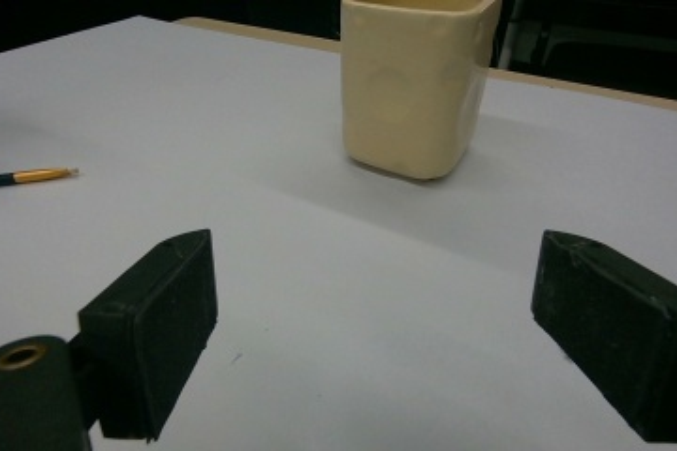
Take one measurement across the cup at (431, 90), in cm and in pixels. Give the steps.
Real span ≈ 9.1 cm
Endpoints: (343, 90), (482, 90)
Span in pixels = 482 - 343 = 139 px
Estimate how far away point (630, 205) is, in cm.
26.5
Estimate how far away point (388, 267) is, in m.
0.227
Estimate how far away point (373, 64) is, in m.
0.243
